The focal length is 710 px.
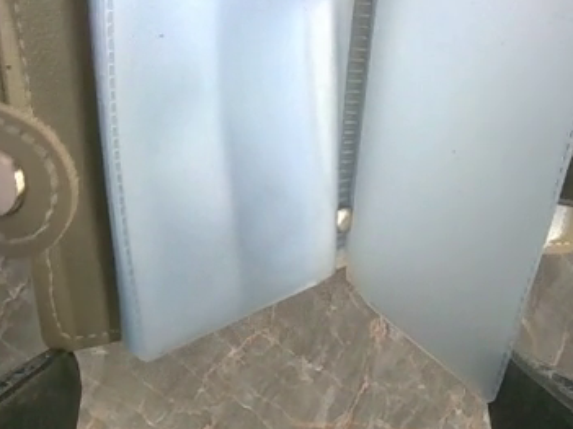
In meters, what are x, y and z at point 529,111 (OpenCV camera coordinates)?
(0.039, -0.016, 0.114)

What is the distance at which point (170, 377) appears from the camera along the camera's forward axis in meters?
0.268

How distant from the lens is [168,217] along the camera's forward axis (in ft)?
0.430

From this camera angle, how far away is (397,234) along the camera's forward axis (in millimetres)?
152

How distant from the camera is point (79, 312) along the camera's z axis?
12.6 cm

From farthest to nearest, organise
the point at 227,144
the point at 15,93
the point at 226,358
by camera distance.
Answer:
the point at 226,358
the point at 227,144
the point at 15,93

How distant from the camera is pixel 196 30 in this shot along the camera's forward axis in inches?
4.84

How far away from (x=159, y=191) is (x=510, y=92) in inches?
2.45

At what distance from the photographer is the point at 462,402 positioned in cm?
35.0

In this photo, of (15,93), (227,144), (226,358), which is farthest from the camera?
(226,358)

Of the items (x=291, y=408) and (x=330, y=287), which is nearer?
(x=291, y=408)

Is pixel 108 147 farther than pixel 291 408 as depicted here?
No

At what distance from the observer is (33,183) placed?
0.350ft

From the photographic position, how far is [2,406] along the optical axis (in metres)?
0.107

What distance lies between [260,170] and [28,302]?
143mm

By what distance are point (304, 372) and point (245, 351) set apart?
1.18 inches

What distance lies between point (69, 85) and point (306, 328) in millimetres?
215

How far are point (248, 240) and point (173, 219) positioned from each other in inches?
0.83

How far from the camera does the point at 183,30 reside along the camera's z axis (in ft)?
0.398

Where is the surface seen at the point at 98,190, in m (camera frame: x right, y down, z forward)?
(-0.032, -0.004, 0.122)

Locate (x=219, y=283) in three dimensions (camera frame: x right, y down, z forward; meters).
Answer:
(-0.014, 0.014, 0.146)

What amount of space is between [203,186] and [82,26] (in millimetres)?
36
